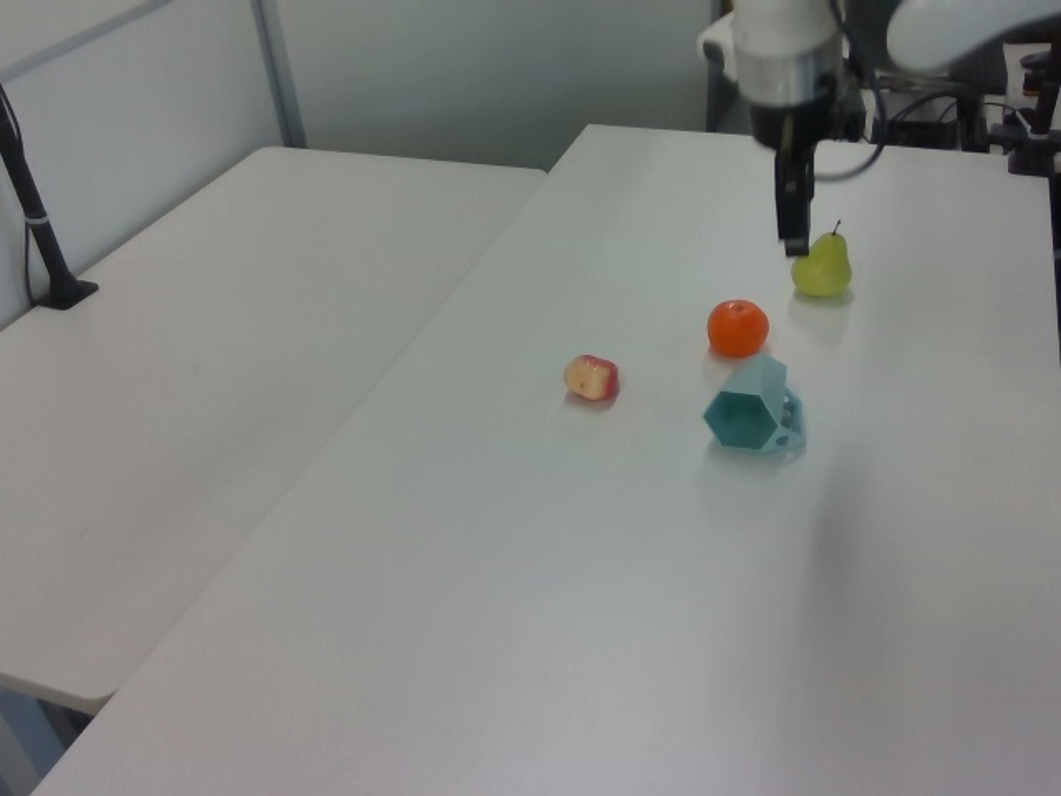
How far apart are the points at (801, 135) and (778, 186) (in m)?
0.047
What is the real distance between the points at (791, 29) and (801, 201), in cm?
15.4
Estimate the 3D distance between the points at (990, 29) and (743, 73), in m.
0.203
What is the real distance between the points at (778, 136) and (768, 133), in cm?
0.9
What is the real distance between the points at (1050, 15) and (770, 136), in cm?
24.1
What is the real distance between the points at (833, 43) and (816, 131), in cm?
8.1
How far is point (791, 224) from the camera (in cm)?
91.8
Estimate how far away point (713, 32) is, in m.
0.883
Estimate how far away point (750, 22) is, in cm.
80.4
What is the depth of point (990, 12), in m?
0.690
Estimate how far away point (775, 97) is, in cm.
84.2
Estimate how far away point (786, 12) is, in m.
0.782
